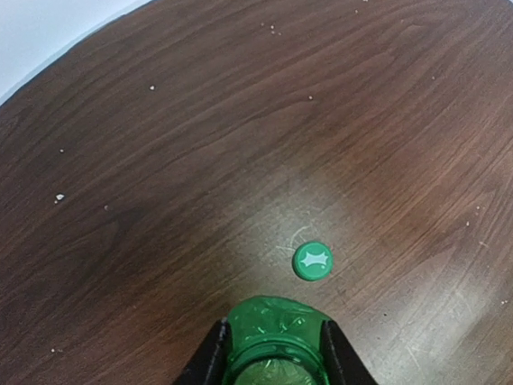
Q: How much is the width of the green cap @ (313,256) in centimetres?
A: about 3.0 cm
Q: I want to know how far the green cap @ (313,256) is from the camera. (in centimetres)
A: about 21.7 cm
